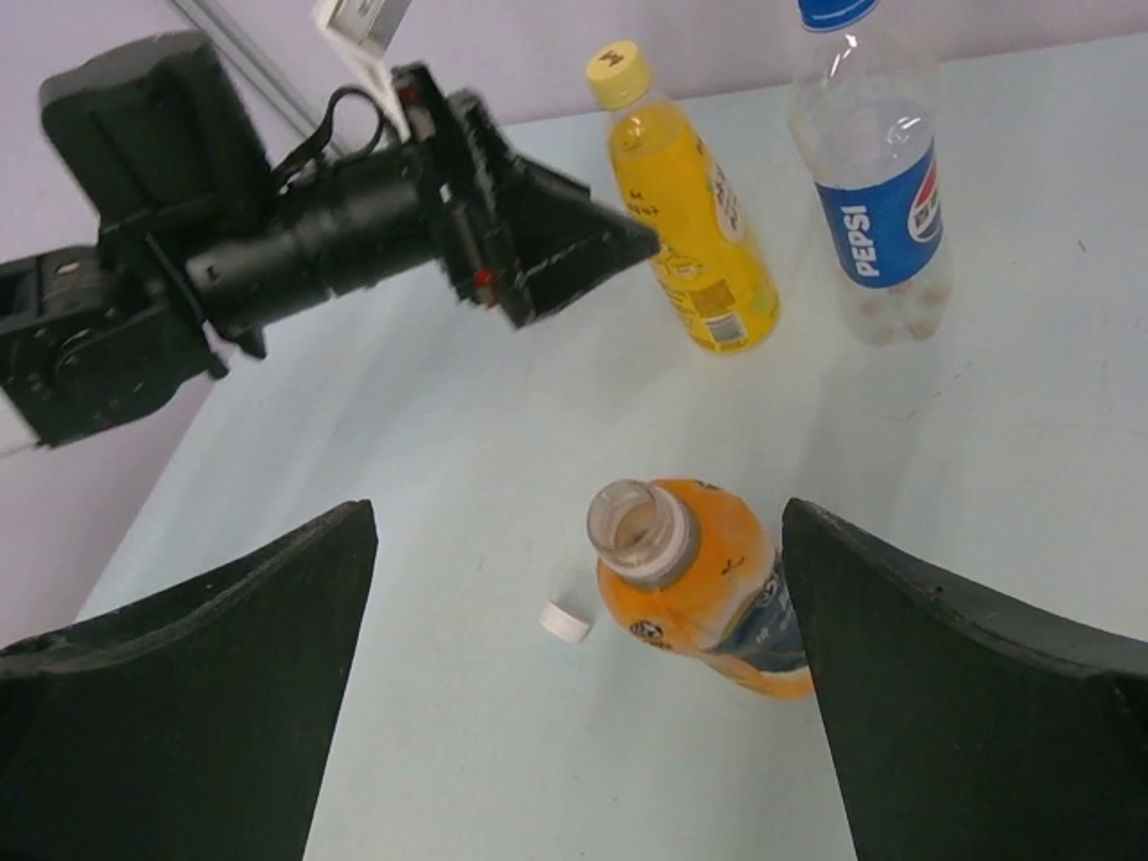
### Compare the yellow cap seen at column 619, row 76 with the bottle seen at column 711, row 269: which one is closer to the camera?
I'd say the yellow cap.

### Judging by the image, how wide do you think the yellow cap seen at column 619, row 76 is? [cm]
Maybe 2.9 cm.

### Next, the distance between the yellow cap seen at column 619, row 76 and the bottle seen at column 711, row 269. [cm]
Roughly 12.9 cm in a straight line.

